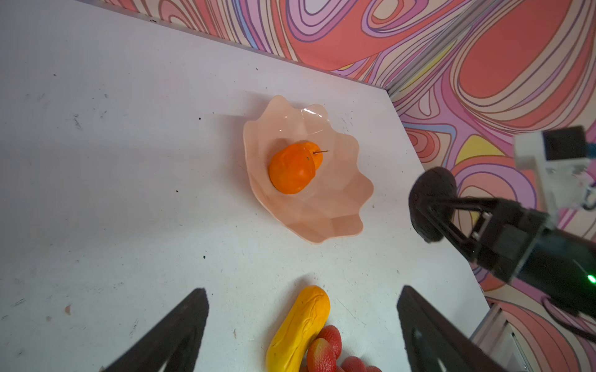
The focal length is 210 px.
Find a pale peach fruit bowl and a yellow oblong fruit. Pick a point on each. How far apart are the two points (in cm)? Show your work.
Pale peach fruit bowl: at (319, 212), depth ≈ 37.7 cm
Yellow oblong fruit: at (307, 316), depth ≈ 26.9 cm
Offset in the image plane ≈ 11.5 cm
Depth offset = 37.7 - 26.9 = 10.8 cm
Total distance = √(offset in the image plane² + depth offset²) = √(11.5² + 10.8²) = 15.8 cm
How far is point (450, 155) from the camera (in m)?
0.682
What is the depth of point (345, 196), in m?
0.409
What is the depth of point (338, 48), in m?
0.599
